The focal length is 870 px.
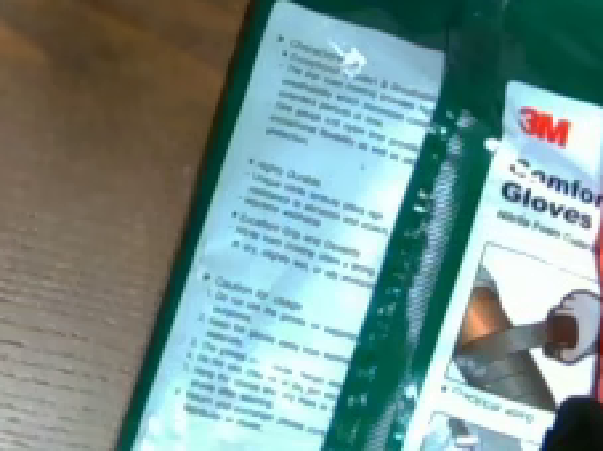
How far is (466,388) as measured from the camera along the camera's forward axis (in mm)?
248

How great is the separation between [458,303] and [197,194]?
0.077 metres

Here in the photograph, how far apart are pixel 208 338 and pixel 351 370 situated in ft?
0.131

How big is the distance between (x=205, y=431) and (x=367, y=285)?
2.35 inches

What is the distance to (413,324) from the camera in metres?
0.246

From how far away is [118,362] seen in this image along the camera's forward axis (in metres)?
0.245

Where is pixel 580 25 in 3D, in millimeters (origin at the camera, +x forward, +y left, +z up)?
(263, -81, 59)

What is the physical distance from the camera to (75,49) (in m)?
0.237

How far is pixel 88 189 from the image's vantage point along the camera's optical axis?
240 mm

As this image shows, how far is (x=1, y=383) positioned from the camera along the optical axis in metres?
0.239

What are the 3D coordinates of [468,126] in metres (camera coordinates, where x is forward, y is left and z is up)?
(0.250, -0.046, 0.028)

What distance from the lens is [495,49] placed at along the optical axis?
25.5cm

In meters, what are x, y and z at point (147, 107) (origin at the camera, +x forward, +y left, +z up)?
(0.242, 0.044, 0.034)

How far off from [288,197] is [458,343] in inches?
2.38

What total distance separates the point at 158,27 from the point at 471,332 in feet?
0.398

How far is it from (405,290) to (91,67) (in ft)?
0.351

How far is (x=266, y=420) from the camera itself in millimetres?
243

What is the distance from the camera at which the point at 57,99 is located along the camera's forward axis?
237 mm
